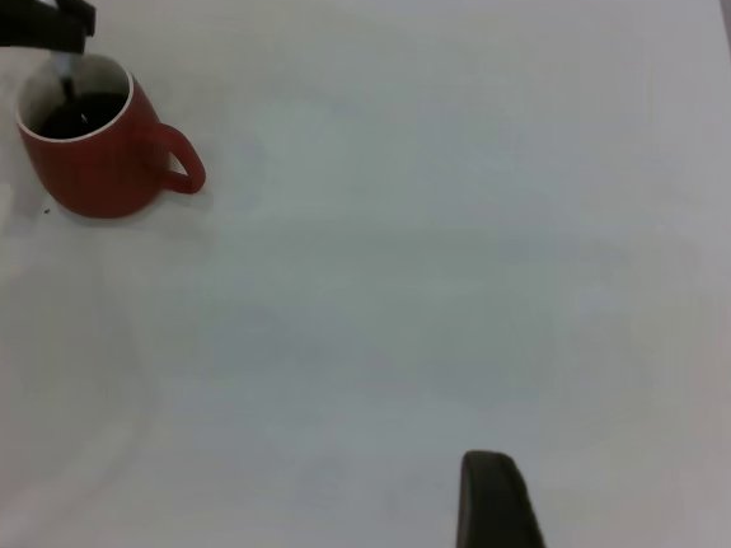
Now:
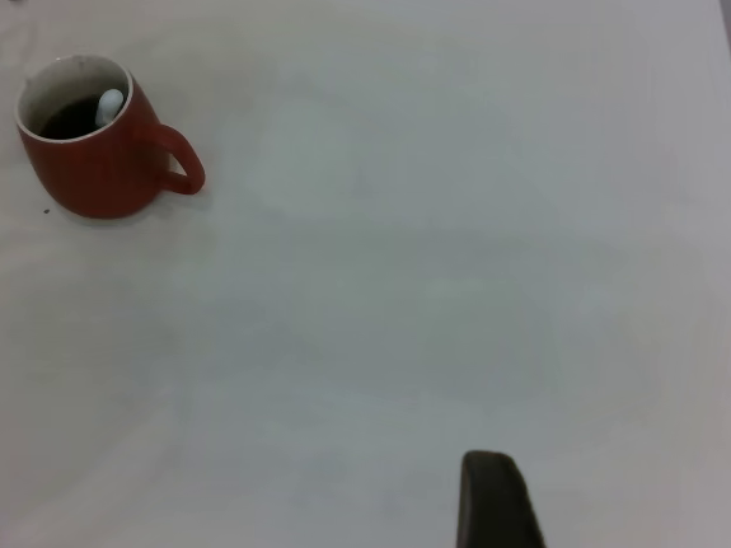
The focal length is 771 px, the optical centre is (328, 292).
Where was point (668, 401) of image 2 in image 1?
[668, 401]
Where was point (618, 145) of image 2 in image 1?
[619, 145]
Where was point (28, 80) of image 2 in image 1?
[29, 80]
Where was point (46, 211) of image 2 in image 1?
[46, 211]
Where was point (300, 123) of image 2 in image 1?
[301, 123]
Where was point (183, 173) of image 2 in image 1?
[184, 172]
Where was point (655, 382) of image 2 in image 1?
[655, 382]
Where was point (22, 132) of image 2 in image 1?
[22, 132]
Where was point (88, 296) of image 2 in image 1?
[88, 296]
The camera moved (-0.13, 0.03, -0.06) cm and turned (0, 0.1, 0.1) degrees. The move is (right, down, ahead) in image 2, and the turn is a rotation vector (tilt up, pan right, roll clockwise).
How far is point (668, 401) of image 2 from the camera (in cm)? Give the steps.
Same point in image 1: (668, 401)
Lens distortion: small
Corrected for the turn = (668, 401) rotated by (0, -0.1, -0.1) degrees = (667, 400)
Disparity in x = 667 − 668 = -1 px, too small to triangulate
Depth by eye ≈ 48.9 cm
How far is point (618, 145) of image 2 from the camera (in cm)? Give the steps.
Same point in image 1: (619, 145)
Lens distortion: small
Corrected for the turn = (619, 145) rotated by (0, -0.1, -0.1) degrees = (617, 145)
Disparity in x = 617 − 618 = -1 px, too small to triangulate
Depth by eye ≈ 59.0 cm
